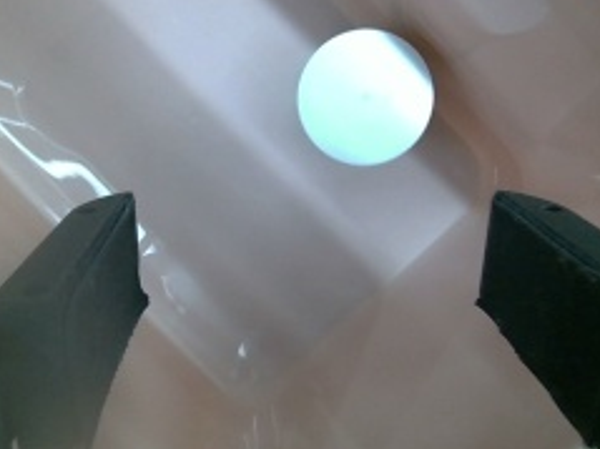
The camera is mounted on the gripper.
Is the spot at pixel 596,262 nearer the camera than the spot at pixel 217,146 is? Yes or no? yes
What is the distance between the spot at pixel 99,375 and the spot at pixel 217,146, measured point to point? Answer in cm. about 14.6cm
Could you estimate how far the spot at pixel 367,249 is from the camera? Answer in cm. about 22.5cm
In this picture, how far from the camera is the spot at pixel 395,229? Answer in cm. about 22.4cm
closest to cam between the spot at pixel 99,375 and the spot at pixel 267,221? the spot at pixel 99,375
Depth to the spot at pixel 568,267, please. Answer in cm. about 8.1cm
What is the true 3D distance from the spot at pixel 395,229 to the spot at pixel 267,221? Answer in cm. about 5.2cm
